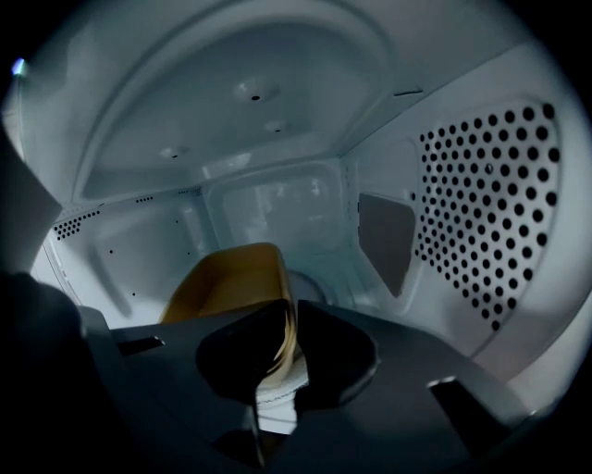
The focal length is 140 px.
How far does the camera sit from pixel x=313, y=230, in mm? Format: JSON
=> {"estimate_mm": 259}
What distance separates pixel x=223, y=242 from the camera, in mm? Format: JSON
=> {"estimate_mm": 301}
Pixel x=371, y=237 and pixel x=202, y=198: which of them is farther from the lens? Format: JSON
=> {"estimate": "pixel x=202, y=198"}
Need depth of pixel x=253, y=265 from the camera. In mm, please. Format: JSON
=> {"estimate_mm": 180}
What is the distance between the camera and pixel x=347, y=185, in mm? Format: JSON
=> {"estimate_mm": 202}
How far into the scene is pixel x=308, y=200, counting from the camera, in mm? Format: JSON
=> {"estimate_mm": 241}
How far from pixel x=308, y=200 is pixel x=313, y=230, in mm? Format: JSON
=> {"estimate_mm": 56}
